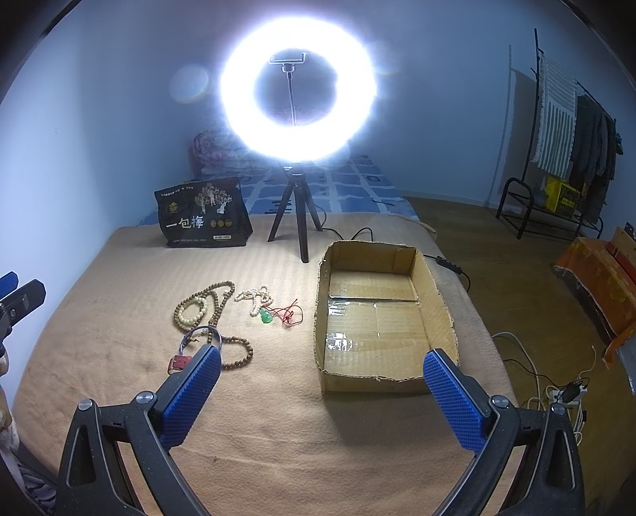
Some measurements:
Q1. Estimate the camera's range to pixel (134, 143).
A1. From the viewpoint of this photo, pixel (134, 143) is 24.3 inches away.

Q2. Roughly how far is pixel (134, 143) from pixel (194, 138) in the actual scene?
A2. The direct distance between pixel (134, 143) and pixel (194, 138) works out to 17.8 inches.

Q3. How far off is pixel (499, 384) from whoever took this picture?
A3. The camera sees pixel (499, 384) at a depth of 10.4 inches.

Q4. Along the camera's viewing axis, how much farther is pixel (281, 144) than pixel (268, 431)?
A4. Relative to the camera, pixel (281, 144) is deeper than pixel (268, 431) by 6.6 inches.

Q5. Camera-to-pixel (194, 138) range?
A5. Along the camera's viewing axis, pixel (194, 138) is 39.7 inches out.

